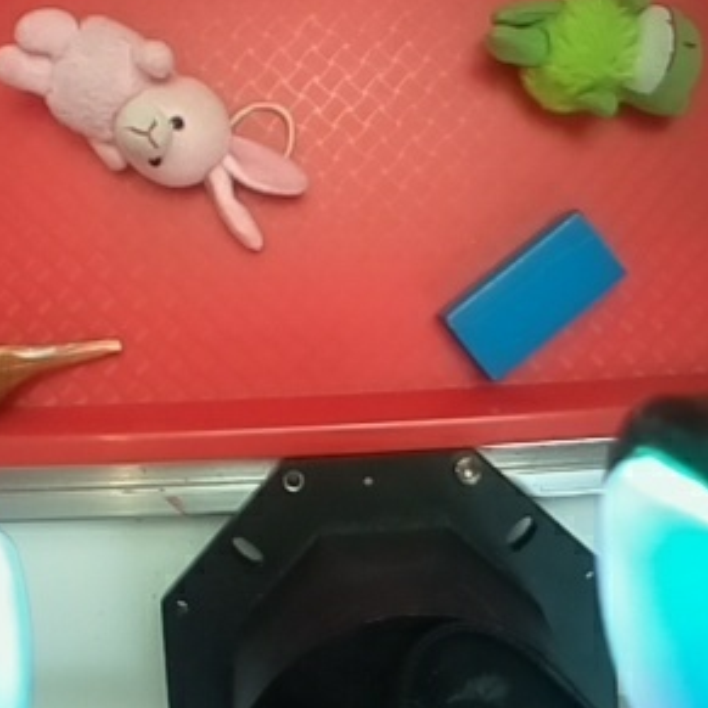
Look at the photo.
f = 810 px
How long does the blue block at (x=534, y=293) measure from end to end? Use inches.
2.5 inches
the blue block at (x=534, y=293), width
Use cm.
3.1 centimeters
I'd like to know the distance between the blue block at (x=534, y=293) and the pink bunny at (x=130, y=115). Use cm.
15.2 centimeters
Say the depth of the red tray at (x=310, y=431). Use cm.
28.3 centimeters
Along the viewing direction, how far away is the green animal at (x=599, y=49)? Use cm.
26.5 centimeters
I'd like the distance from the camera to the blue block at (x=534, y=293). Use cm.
28.4 centimeters
